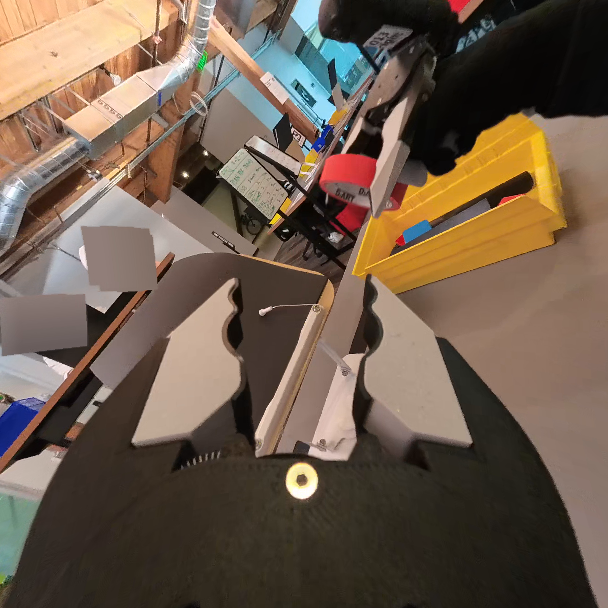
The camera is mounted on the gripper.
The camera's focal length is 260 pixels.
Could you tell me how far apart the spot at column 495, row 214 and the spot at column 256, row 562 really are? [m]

0.398 m

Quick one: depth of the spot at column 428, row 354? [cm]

Roughly 8.3 cm.

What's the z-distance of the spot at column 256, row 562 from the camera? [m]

Approximately 0.040 m.

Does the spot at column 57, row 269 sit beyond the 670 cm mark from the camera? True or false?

false

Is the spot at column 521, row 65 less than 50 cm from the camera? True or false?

true

